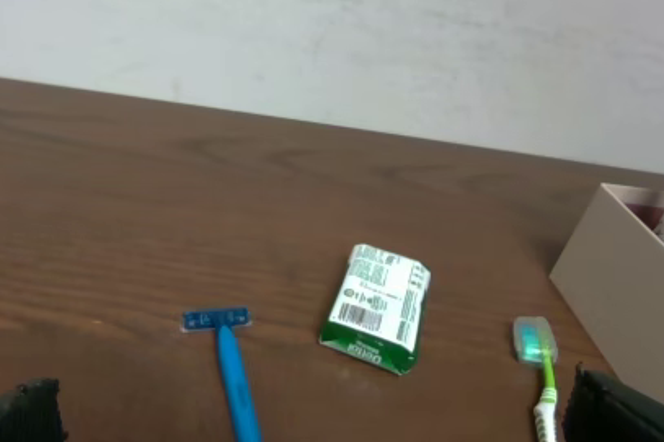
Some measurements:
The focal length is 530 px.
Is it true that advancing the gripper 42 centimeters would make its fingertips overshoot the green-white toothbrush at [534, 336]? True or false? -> true
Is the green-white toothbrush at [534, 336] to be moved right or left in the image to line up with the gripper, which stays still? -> left
